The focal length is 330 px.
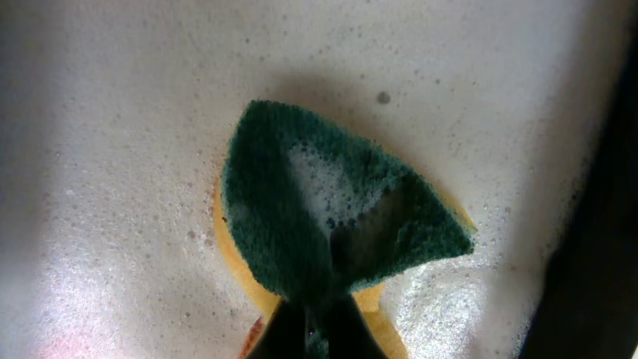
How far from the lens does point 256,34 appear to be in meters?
0.092

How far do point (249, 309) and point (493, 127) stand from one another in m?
0.099

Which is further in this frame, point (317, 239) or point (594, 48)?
point (594, 48)

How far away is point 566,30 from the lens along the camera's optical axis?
0.321 ft

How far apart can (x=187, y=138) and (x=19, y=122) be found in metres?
0.046

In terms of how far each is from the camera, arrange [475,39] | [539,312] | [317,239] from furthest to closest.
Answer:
[539,312] → [475,39] → [317,239]

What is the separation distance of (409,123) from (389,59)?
0.020 m

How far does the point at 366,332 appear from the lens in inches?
2.61

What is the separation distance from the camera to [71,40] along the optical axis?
0.290ft

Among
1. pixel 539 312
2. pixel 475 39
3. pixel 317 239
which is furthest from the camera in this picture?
pixel 539 312

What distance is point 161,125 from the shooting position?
9.5cm

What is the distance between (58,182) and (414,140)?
0.352ft

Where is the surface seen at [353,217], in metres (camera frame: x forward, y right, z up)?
(0.077, 0.008, -0.009)

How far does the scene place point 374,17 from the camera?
0.305 ft

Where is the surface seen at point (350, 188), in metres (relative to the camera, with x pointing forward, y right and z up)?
(0.078, 0.007, -0.002)

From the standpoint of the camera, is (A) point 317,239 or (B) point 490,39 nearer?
(A) point 317,239

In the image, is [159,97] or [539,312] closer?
[159,97]

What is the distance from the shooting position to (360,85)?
96 mm

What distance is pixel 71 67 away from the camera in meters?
0.090

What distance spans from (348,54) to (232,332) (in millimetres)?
97

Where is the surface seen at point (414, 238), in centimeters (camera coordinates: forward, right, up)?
(7.9, 2.3, -1.4)

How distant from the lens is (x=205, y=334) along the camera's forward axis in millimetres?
110
